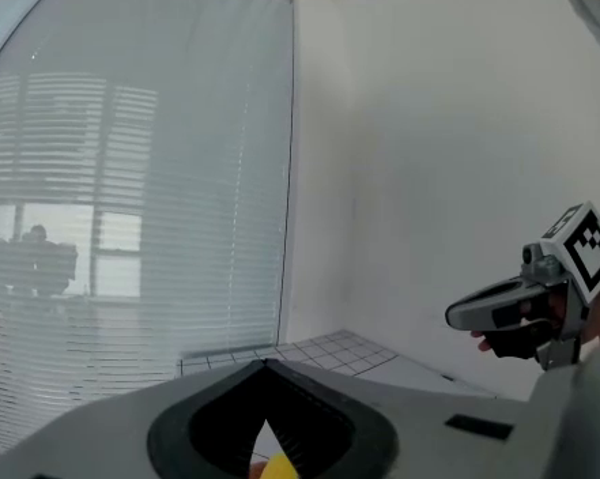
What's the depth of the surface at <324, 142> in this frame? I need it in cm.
The camera is 71.9 cm from the surface at <324, 142>.
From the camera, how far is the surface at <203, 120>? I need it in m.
About 0.483 m from the camera.
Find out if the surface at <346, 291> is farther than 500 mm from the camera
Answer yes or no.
yes
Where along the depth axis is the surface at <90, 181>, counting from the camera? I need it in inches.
Around 12.6 in.
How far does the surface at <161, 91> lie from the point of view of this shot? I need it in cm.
Its depth is about 41.5 cm.
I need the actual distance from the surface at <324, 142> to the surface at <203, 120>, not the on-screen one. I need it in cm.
Just about 41.5 cm.
